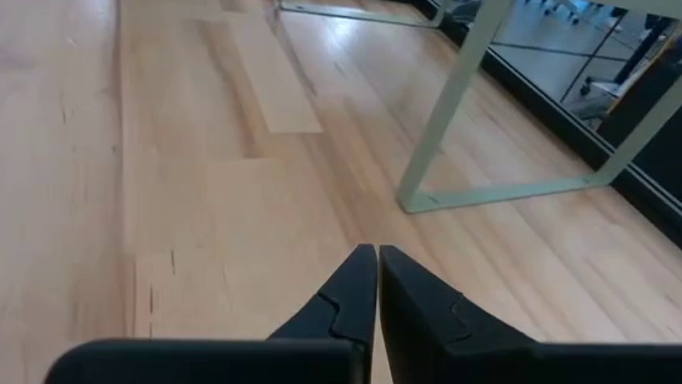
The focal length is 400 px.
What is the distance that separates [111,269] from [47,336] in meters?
0.04

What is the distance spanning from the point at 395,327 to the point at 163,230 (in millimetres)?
158

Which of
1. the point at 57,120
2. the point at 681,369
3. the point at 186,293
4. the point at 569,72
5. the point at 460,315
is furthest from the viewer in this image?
the point at 569,72

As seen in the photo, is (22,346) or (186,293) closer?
(22,346)

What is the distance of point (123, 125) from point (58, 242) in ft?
0.31

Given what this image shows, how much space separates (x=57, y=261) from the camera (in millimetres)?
177

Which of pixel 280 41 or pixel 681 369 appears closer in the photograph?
pixel 681 369

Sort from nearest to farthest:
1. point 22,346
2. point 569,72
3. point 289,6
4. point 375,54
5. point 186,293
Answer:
1. point 22,346
2. point 186,293
3. point 375,54
4. point 289,6
5. point 569,72

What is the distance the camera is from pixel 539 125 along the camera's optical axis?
41.2 centimetres

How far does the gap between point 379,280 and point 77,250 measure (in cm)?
16.1

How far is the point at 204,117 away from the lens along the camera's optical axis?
0.28 m

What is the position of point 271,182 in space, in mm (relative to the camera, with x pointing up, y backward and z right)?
(6, -248, -43)

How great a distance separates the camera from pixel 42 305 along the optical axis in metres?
0.16

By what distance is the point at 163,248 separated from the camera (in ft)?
0.64

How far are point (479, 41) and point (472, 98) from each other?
237 millimetres

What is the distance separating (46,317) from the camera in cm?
15.9

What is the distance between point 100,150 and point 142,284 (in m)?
0.10

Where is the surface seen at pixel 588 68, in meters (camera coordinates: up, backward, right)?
(1.057, -3.377, 2.123)

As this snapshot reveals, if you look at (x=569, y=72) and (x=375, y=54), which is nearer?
(x=375, y=54)

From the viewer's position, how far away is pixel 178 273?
18.8 cm

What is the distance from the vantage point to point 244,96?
308mm

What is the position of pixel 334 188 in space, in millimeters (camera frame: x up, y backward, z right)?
(2, -259, -4)

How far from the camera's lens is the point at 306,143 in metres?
0.29
